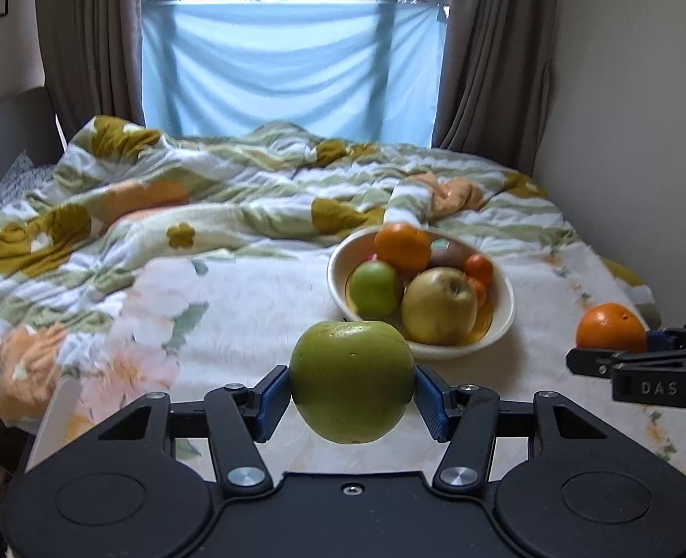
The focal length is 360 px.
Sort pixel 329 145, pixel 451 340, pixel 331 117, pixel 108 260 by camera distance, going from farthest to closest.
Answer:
pixel 331 117 → pixel 329 145 → pixel 108 260 → pixel 451 340

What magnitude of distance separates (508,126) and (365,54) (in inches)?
25.79

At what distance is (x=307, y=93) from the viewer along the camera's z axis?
1348mm

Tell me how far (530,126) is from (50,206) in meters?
1.68

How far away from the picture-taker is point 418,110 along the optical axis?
4.694 ft

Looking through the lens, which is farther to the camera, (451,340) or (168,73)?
(168,73)

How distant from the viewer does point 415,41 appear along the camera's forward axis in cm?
123.1

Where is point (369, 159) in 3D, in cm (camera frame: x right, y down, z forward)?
(8.1, -36.6, 106.7)

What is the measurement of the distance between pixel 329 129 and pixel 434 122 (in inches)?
17.39

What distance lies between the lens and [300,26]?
3.820ft

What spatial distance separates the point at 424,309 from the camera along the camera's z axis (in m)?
0.29

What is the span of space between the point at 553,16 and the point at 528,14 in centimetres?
10.5

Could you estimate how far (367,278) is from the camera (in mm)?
322

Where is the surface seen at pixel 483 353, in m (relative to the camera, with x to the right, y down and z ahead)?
(0.133, 0.070, 0.320)

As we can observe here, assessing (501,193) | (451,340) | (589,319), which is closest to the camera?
(589,319)

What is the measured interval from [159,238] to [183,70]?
3.268 feet

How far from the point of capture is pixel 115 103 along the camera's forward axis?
1101 millimetres

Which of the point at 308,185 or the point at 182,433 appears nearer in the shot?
the point at 182,433

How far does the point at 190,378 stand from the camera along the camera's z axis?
0.917 feet

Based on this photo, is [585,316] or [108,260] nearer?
[585,316]

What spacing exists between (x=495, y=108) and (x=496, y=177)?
432mm

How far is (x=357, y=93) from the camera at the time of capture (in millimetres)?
1365

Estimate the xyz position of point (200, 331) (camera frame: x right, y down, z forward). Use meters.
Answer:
(-0.135, 0.049, 0.320)
